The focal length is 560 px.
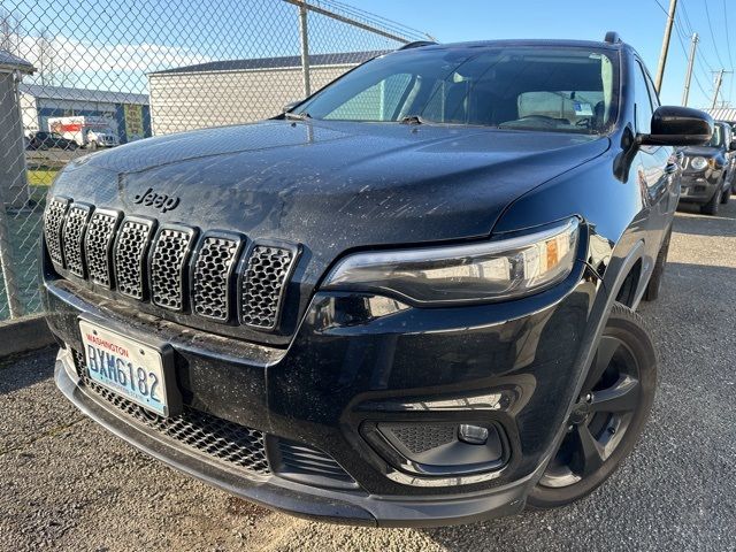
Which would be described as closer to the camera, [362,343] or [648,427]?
[362,343]

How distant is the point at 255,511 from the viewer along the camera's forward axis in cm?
201

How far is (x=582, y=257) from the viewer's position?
1437 mm

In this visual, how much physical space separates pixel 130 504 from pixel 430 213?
1.58m

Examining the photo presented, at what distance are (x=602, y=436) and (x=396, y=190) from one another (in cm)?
125

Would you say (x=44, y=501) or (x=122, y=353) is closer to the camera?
(x=122, y=353)

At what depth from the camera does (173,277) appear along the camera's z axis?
1517mm

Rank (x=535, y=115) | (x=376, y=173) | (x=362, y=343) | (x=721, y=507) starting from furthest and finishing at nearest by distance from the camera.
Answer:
(x=535, y=115)
(x=721, y=507)
(x=376, y=173)
(x=362, y=343)

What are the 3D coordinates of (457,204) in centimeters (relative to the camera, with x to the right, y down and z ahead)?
(22, -17, 135)

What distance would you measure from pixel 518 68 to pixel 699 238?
649 cm

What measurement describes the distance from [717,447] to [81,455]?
271 cm

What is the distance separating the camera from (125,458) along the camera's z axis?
230cm

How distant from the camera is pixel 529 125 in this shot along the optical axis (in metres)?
2.38

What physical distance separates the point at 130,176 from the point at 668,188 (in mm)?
2759

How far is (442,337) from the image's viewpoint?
1.26m

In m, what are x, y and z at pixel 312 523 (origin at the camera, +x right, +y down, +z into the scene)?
(-0.19, 0.87, 1.94)

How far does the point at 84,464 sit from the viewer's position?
89.1 inches

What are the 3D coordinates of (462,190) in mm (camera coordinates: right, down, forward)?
(240, -216, 1404)

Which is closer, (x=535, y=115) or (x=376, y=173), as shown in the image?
(x=376, y=173)

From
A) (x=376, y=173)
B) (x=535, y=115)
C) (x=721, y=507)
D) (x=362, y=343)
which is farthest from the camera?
(x=535, y=115)

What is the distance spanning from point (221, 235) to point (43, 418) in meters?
1.79

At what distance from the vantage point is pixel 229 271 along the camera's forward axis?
140 centimetres

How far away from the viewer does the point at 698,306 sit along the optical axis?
4.44m
